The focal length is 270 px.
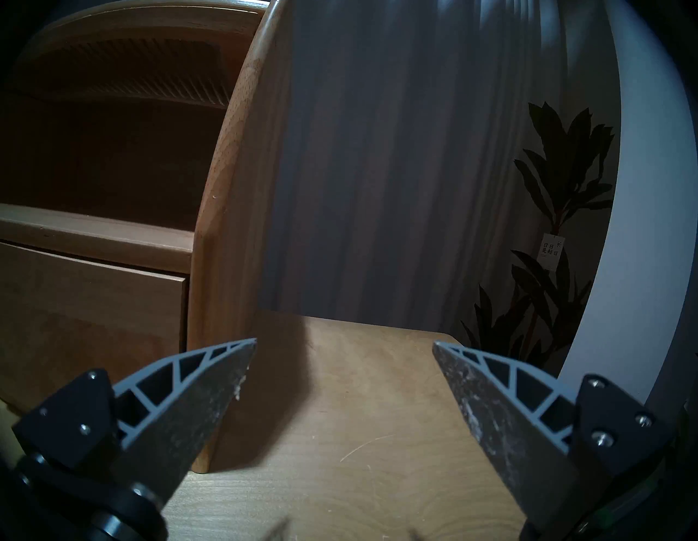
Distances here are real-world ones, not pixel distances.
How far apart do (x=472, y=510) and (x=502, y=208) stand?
1195mm

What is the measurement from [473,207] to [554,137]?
39.8 centimetres

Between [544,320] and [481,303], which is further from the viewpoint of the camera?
[481,303]

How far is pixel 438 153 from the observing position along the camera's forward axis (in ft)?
3.359

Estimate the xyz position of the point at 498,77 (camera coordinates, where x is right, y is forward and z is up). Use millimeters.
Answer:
(666, 994, 832)

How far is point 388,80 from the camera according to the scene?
3.112 ft

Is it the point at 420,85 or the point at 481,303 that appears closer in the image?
the point at 420,85

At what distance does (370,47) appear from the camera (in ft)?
3.006

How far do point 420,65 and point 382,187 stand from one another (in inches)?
20.40

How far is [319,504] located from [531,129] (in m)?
1.473

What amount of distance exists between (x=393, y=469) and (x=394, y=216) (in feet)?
3.058

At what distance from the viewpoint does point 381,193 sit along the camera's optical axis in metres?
1.027

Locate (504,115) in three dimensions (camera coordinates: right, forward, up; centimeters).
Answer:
(68.9, 102.9, 66.2)

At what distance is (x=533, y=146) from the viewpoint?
107.1 centimetres

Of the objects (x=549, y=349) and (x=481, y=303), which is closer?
(x=549, y=349)

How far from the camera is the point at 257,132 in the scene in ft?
0.605

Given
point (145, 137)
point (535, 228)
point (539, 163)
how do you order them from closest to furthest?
point (145, 137), point (539, 163), point (535, 228)

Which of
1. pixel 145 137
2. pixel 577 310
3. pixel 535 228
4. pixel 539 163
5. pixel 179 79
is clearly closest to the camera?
pixel 179 79

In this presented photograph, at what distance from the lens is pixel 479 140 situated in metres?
1.034

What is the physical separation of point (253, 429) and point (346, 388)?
12.9cm

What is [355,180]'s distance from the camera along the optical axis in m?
1.004

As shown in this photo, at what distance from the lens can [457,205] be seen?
1.077 m

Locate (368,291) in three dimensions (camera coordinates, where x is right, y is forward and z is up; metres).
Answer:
(0.097, 1.103, -0.096)
